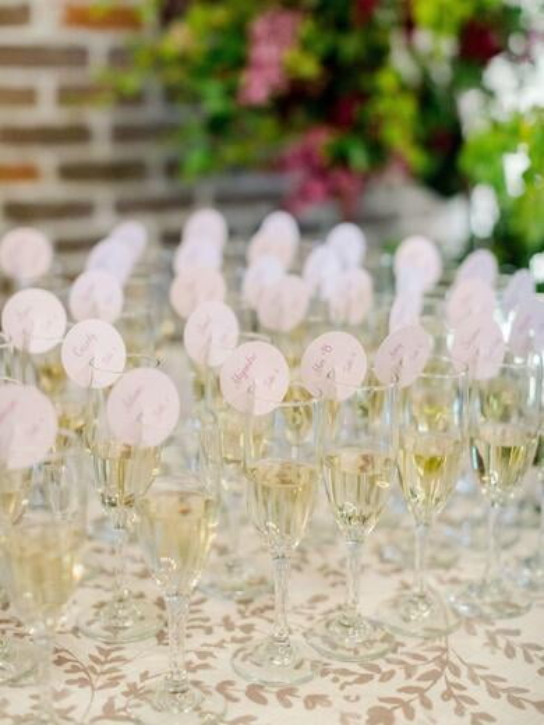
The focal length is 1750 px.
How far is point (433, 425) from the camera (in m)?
1.260
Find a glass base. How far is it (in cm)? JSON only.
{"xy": [349, 639], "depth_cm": 121.3}
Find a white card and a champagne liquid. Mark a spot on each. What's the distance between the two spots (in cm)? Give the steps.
White card: pixel (142, 407), depth ≈ 113.8 cm
Champagne liquid: pixel (176, 537), depth ≈ 110.4 cm
Offset in the image plane ≈ 8.5 cm
Depth offset = 113.8 − 110.4 = 3.4 cm
Distance = √(offset in the image plane² + depth offset²) = √(8.5² + 3.4²) = 9.2 cm
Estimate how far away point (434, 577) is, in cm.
133.7
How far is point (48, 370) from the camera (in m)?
1.438
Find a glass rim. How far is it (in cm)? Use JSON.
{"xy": [129, 357], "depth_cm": 127.9}
